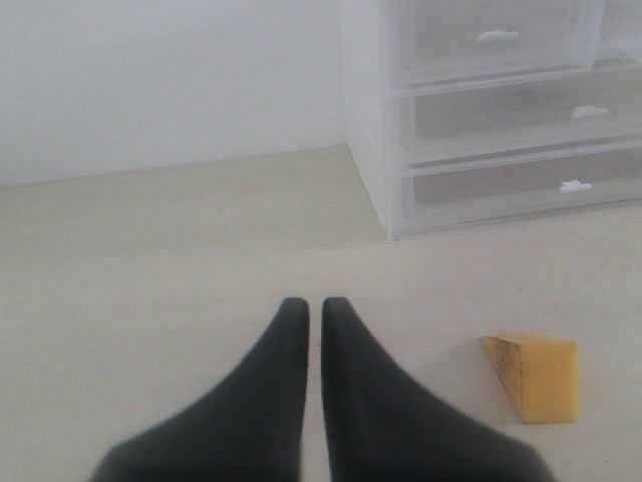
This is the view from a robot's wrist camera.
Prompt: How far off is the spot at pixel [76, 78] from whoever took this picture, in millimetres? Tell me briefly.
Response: The spot at pixel [76, 78] lies at roughly 608 mm from the camera.

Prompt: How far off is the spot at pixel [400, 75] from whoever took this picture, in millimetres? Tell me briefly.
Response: The spot at pixel [400, 75] lies at roughly 411 mm from the camera.

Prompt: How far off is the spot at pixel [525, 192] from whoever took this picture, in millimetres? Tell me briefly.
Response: The spot at pixel [525, 192] lies at roughly 479 mm from the camera.

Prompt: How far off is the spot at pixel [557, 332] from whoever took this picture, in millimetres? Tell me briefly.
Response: The spot at pixel [557, 332] lies at roughly 365 mm from the camera.

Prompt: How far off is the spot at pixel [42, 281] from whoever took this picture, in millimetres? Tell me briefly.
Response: The spot at pixel [42, 281] lies at roughly 480 mm from the camera.

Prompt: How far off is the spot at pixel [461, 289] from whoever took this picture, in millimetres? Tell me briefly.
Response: The spot at pixel [461, 289] lies at roughly 414 mm from the camera.

